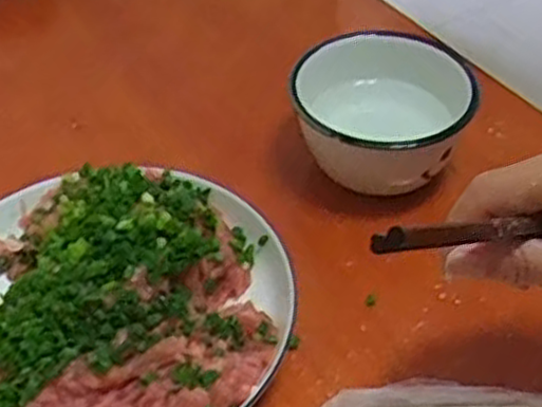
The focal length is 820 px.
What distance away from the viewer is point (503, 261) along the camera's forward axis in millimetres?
320

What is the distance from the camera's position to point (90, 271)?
0.411 metres

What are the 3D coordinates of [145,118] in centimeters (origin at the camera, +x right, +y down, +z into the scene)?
(-9.0, -6.1, 59.7)

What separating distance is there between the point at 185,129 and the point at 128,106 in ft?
0.180

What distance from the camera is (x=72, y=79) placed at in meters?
0.641

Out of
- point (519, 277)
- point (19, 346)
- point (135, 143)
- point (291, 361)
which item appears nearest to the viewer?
point (519, 277)

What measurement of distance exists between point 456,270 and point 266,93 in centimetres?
28.9

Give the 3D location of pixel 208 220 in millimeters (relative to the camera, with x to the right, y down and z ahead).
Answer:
(-35, 10, 462)

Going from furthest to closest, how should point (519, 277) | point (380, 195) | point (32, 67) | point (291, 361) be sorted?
point (32, 67) > point (380, 195) > point (291, 361) > point (519, 277)

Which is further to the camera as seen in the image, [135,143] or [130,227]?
[135,143]

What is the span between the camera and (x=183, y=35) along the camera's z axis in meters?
0.676

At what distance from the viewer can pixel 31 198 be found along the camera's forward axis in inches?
19.37

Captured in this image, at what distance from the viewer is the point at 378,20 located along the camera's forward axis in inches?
28.43

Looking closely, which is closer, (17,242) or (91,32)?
(17,242)

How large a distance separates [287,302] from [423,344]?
0.261ft

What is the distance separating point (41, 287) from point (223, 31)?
325 mm

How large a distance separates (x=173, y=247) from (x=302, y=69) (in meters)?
0.153

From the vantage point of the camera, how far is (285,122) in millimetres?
549

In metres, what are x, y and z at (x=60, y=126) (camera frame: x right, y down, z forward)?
(-0.151, -0.056, 0.601)

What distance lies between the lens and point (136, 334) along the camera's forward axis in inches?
15.16

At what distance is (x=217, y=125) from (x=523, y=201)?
299mm

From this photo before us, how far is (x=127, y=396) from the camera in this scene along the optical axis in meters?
0.375

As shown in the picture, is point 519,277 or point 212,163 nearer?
point 519,277
